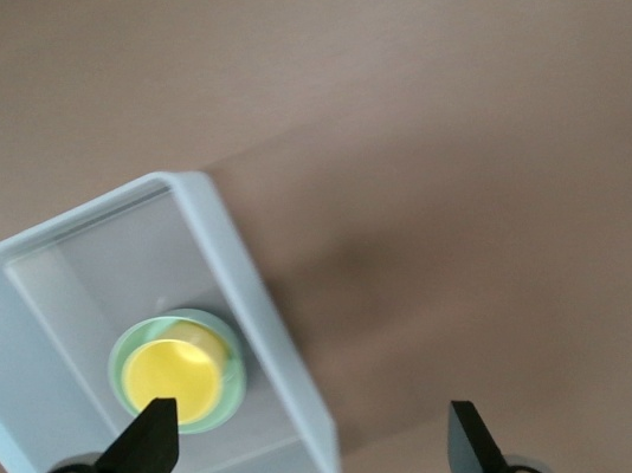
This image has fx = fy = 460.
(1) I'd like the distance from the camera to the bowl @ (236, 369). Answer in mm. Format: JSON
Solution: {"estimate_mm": 425}
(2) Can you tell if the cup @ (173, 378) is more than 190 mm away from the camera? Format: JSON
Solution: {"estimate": true}
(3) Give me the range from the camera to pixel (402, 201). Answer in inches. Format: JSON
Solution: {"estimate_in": 16.6}
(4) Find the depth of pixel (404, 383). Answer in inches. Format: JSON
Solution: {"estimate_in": 18.7}
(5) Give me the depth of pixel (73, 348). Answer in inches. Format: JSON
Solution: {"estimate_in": 18.7}
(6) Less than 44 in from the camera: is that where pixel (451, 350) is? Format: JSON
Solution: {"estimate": true}
